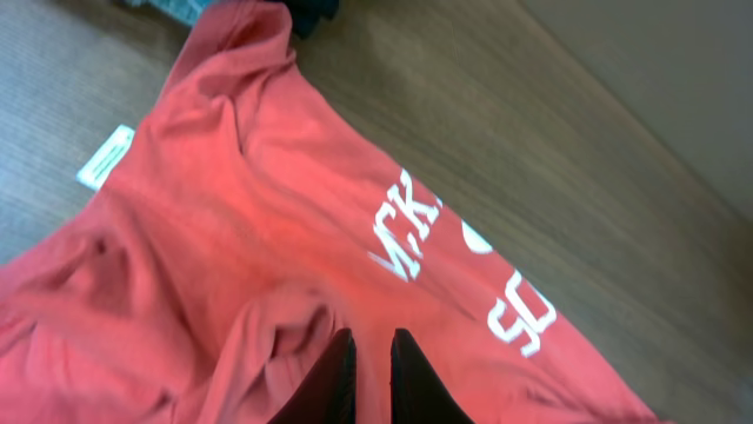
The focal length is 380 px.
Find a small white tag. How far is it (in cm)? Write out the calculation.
Location: (92, 174)
Opposite edges: (85, 186), (127, 126)
Size in pixels = √((127 - 85)² + (186 - 126)²) = 73 px
Real size ≈ 3.5 cm
Depth = focal length · real size / size in pixels = 380 · 3.5 / 73 = 18.2 cm
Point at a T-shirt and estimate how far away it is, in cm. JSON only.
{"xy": [257, 239], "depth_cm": 20.6}
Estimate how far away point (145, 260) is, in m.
0.173
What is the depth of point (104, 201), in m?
0.174
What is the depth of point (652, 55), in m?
0.397
